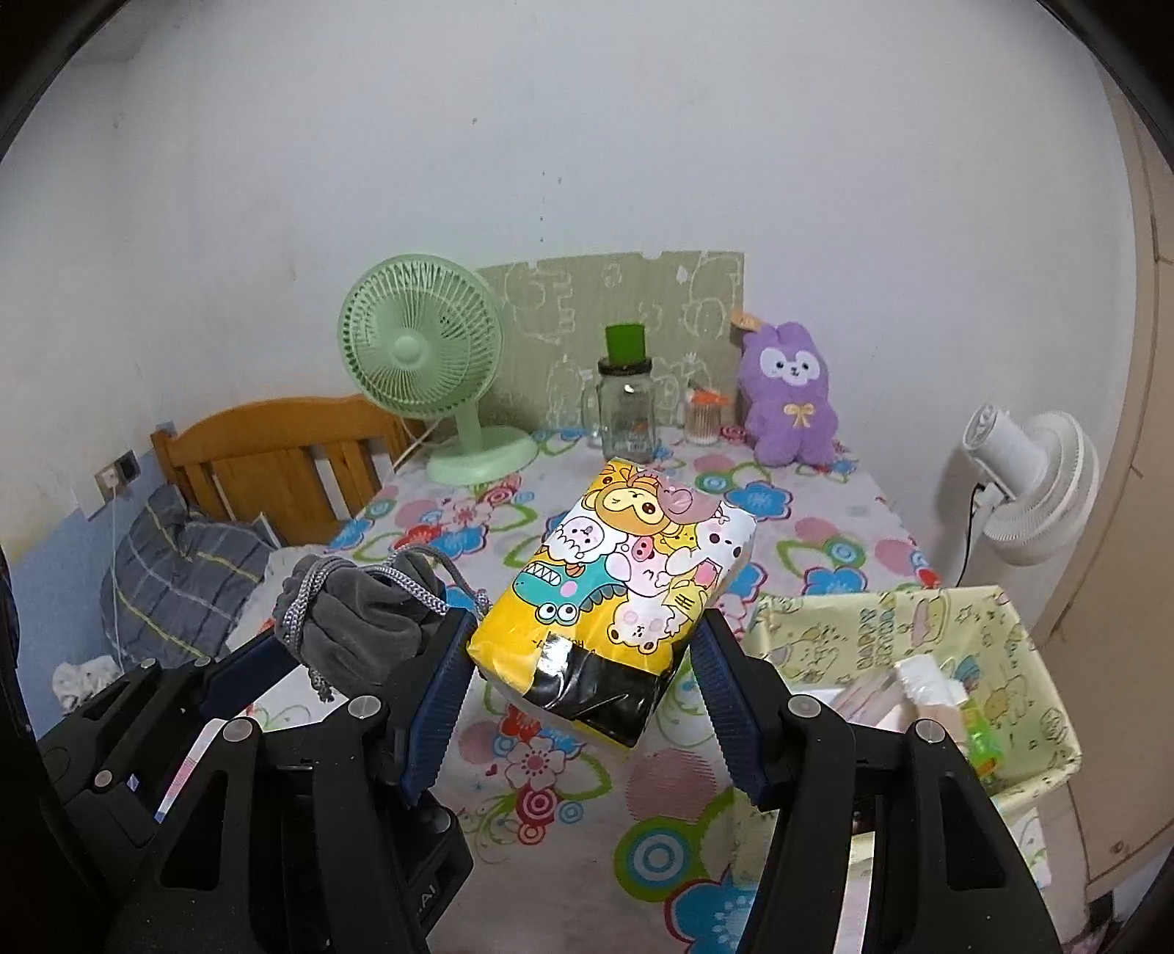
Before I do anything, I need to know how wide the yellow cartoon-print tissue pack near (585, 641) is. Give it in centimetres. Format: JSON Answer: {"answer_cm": 4.5}
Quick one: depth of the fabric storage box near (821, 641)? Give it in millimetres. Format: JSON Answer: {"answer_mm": 246}
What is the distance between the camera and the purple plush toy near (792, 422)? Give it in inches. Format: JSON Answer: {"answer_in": 21.5}
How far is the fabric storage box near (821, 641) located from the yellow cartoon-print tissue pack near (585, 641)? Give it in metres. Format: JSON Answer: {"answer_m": 0.213}
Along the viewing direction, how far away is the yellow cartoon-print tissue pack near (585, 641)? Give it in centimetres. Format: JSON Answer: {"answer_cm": 10.3}
